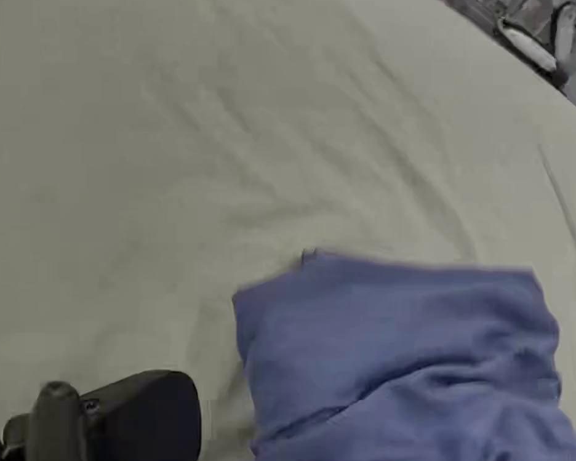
Question: What distance is point (259, 0) from the camera at?
Answer: 420 mm

Question: Which one's nearer, point (383, 98) or point (190, 358)?
Answer: Point (190, 358)

Question: Between point (553, 36) and point (503, 179), what's closest to the camera?
Answer: Point (503, 179)

Question: Where along the depth axis is point (319, 55), counting from the camera?
Answer: 393 mm

Question: What's the depth to point (573, 383)?
Answer: 251 mm

